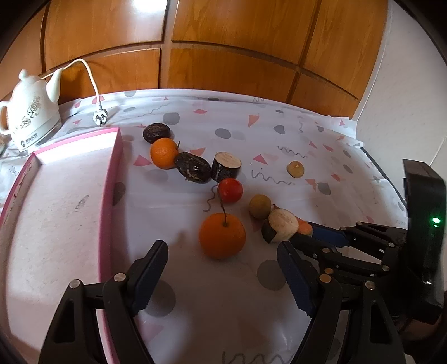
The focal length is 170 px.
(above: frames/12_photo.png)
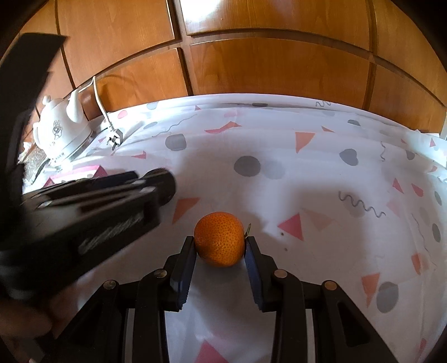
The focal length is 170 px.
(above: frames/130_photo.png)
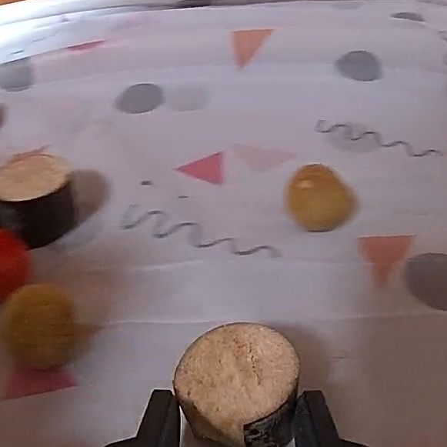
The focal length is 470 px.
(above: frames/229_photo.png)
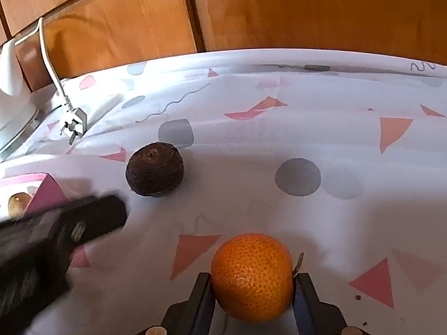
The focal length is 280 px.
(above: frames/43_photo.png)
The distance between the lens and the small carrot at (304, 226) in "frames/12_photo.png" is 17 centimeters.
